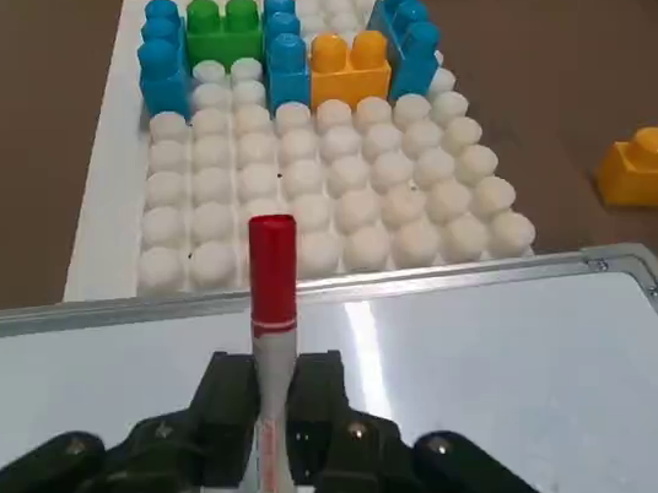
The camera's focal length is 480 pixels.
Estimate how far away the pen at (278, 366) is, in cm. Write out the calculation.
Actual span ≈ 1.0 cm
Endpoints: (257, 367), (294, 366)
Apparent span = √((294 - 257)² + (367 - 366)²) = 37 px
Distance = focal length · actual span / apparent span = 480 · 1.0 / 37 = 13.0 cm
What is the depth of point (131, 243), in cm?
31.3
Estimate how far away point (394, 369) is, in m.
0.254
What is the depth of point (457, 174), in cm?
33.8
